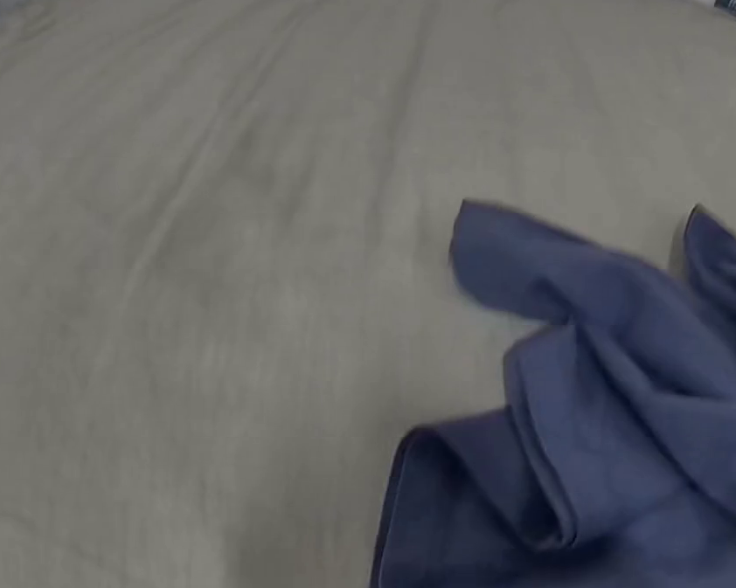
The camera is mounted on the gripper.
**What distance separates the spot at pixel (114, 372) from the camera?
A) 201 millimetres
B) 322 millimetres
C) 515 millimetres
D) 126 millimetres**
A) 201 millimetres

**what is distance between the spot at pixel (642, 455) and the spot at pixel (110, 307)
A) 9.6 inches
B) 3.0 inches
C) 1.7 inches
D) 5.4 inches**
A) 9.6 inches

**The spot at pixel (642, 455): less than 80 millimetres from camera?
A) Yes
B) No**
B) No

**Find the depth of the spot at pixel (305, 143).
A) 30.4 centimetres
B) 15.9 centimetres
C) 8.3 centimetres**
A) 30.4 centimetres

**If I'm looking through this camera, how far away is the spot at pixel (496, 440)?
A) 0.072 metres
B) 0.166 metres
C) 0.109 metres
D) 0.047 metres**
B) 0.166 metres

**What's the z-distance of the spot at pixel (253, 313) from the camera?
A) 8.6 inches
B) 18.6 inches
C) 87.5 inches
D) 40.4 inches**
A) 8.6 inches

